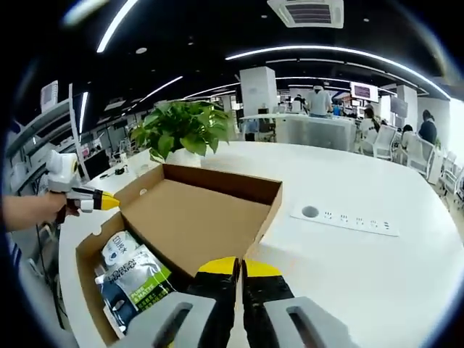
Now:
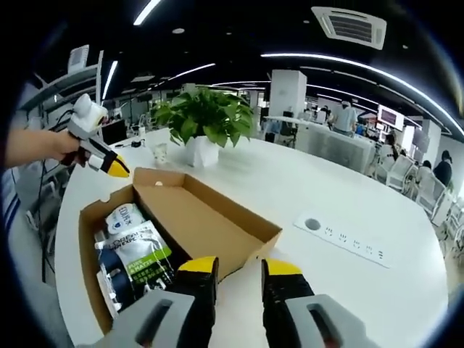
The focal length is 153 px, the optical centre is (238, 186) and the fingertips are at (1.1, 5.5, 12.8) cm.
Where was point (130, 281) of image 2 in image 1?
[136, 310]
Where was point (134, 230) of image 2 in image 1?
[130, 257]
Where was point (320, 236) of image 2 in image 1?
[320, 221]
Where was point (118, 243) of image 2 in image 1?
[117, 273]
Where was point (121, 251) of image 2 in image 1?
[121, 281]
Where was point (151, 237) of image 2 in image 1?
[147, 261]
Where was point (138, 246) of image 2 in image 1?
[137, 272]
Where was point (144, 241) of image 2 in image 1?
[142, 267]
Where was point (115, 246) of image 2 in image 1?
[115, 278]
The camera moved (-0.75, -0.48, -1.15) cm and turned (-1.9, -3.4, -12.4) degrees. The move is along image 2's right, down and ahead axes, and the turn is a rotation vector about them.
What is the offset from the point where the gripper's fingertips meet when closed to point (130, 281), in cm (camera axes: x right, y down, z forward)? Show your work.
In image 1: (136, 310)
Lens distortion: too large to triangulate
Estimated depth ≈ 13.0 cm
Right of the camera ≈ -13.8 cm
Down from the camera ≈ 12.1 cm
Offset = (right, down, depth) − fingertips = (-13.8, 12.1, 13.0) − (1.1, 5.5, 12.8) = (-14.9, 6.6, 0.2) cm
Between the fingers? no
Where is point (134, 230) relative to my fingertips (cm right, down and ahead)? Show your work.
In image 1: (130, 257)
Lens distortion: too large to triangulate
Estimated depth ≈ 20.5 cm
Right of the camera ≈ -17.4 cm
Down from the camera ≈ 7.2 cm
Offset = (right, down, depth) − fingertips = (-17.4, 7.2, 20.5) − (1.1, 5.5, 12.8) = (-18.5, 1.7, 7.7) cm
Between the fingers? no
